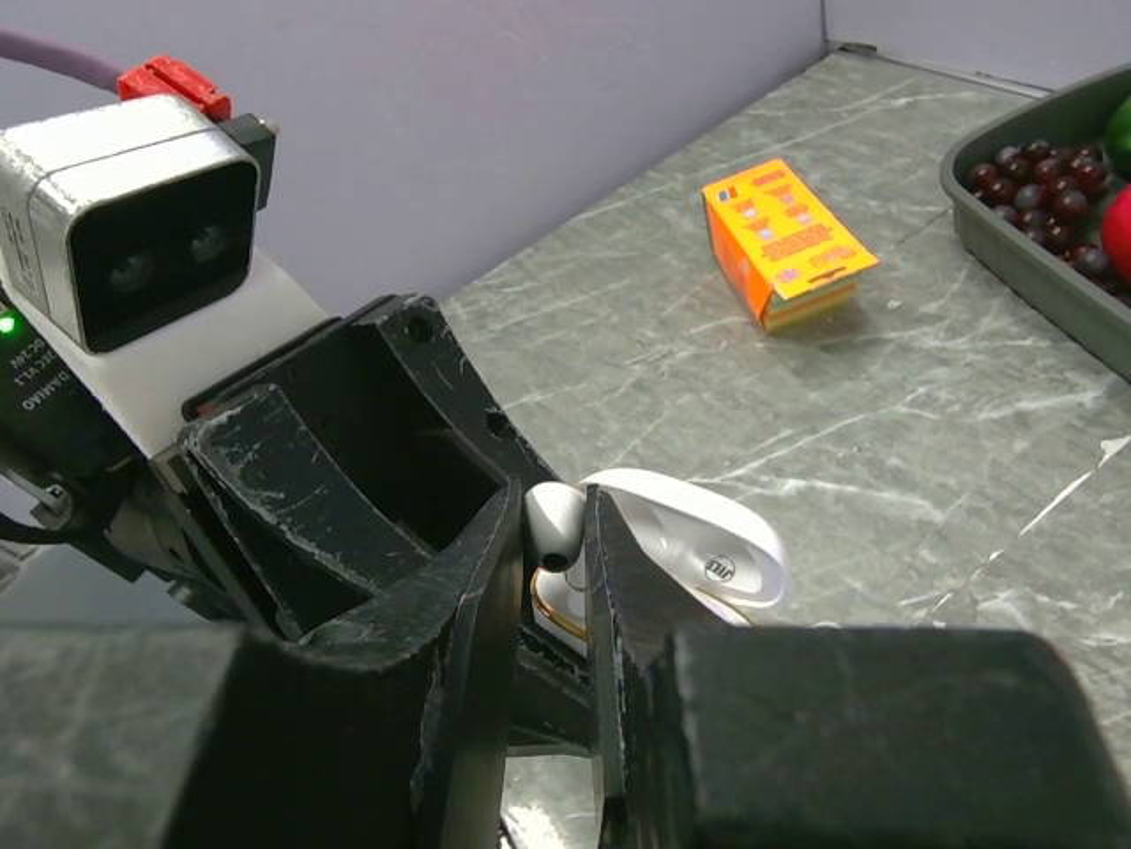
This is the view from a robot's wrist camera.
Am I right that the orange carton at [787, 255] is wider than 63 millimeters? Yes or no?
yes
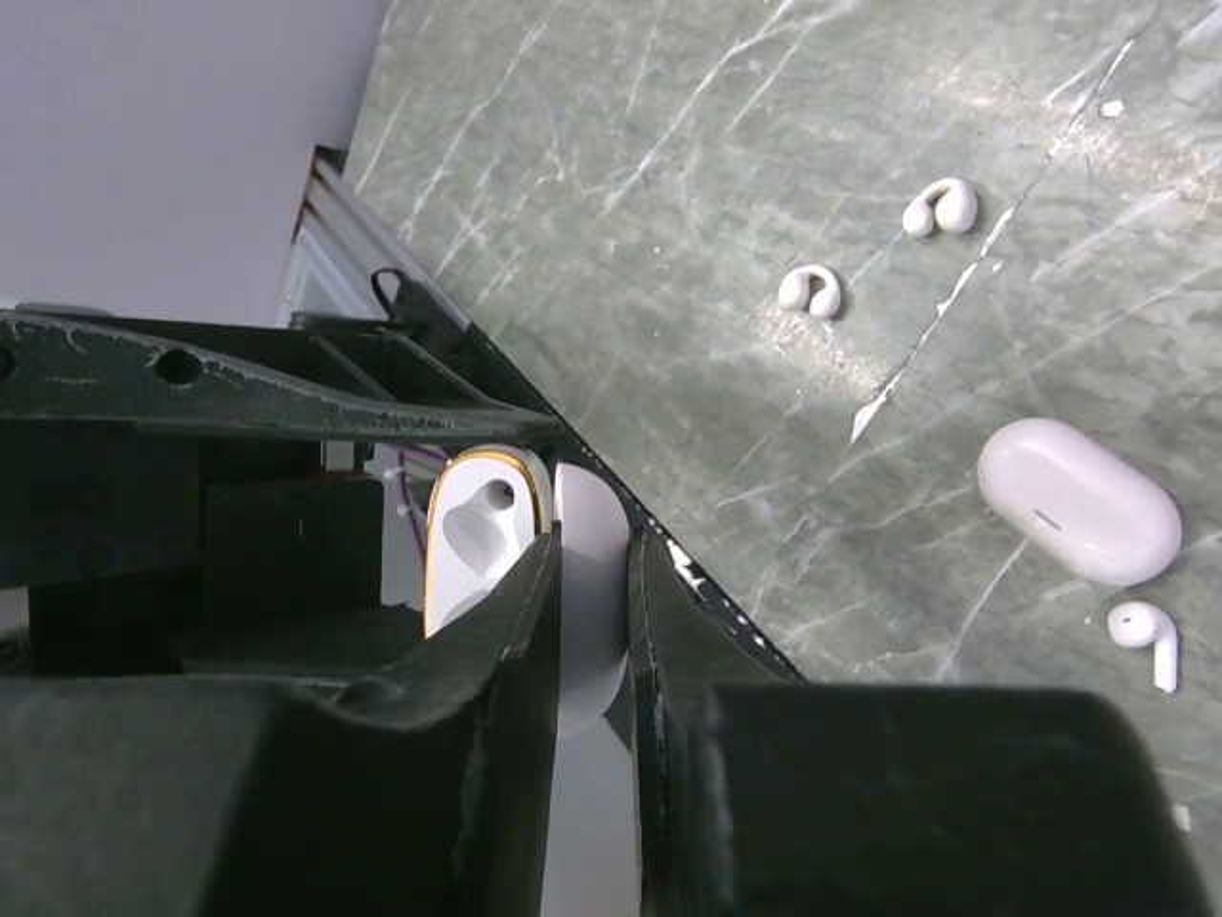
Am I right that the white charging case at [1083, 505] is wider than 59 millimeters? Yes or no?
no
